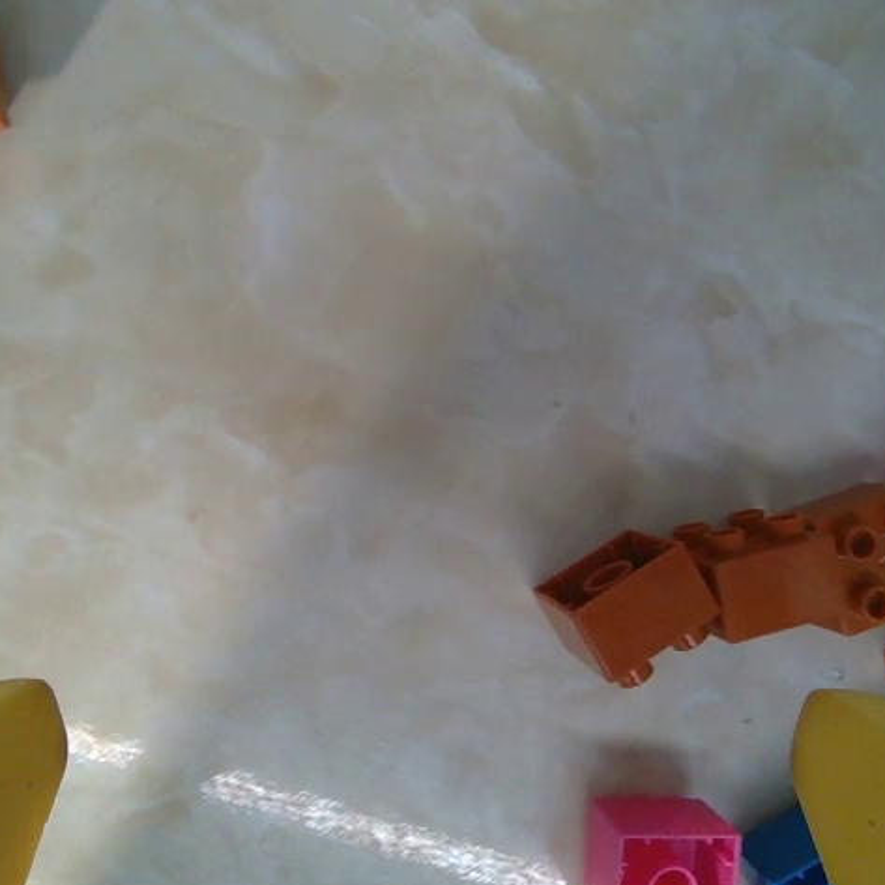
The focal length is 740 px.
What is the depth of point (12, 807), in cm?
8.4
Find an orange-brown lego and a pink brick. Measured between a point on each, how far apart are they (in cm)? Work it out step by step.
Orange-brown lego: pixel (631, 599), depth ≈ 16.7 cm
Pink brick: pixel (655, 846), depth ≈ 18.2 cm
Gap in the image plane ≈ 6.5 cm
Depth gap = 18.2 − 16.7 = 1.5 cm
Straight-line distance = √(gap in the image plane² + depth gap²) = √(6.5² + 1.5²) = 6.7 cm
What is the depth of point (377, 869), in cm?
19.1
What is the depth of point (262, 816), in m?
0.187
